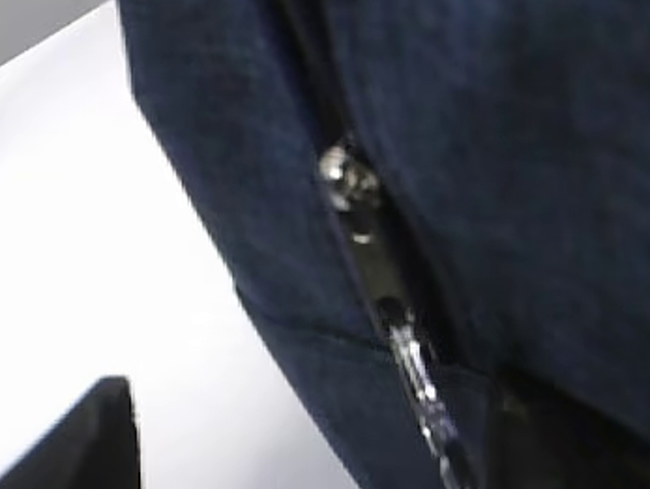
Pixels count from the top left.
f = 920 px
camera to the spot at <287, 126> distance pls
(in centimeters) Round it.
11 cm
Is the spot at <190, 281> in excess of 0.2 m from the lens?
yes
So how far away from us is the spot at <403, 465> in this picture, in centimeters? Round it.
15 cm
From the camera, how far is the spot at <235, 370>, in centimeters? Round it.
28 cm
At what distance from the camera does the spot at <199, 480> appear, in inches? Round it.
10 in
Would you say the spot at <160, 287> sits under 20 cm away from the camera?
no
